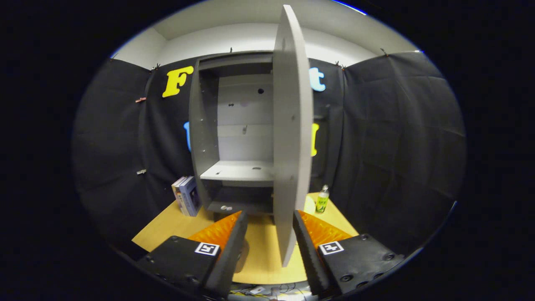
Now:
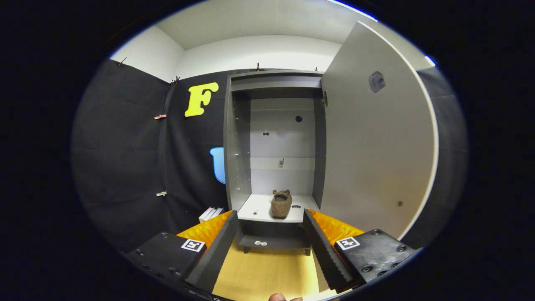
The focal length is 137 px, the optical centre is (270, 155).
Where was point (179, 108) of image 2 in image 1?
[158, 90]
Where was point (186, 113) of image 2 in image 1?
[164, 94]
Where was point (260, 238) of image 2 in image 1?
[226, 204]
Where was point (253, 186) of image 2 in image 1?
[220, 151]
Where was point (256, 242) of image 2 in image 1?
[222, 207]
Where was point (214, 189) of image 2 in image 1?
[185, 160]
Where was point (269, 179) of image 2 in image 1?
[233, 145]
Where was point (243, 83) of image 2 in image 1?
[209, 63]
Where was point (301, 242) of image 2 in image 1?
[263, 206]
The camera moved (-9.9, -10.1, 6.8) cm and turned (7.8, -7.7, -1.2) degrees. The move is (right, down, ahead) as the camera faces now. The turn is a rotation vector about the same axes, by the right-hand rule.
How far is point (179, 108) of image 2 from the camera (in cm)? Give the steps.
In image 1: (158, 90)
Lens distortion: too large to triangulate
Depth ≈ 79.9 cm
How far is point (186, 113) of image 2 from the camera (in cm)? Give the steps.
In image 1: (164, 94)
Lens distortion: too large to triangulate
Depth ≈ 80.5 cm
